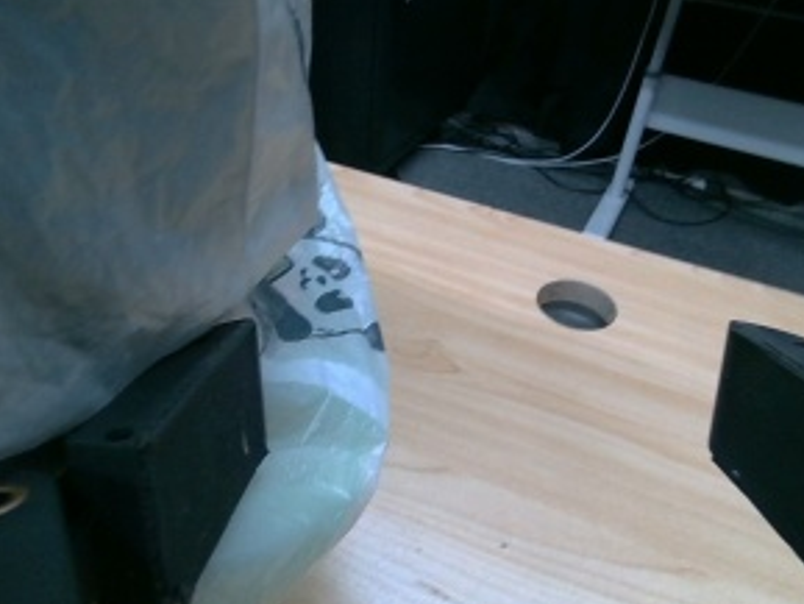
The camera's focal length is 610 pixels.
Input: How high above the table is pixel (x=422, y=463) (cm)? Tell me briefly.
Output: Its height is 0.0 centimeters.
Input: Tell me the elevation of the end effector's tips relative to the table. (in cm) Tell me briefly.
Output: The tips are 15.1 centimeters up.
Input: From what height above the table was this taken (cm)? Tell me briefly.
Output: It's 22.6 centimeters up.
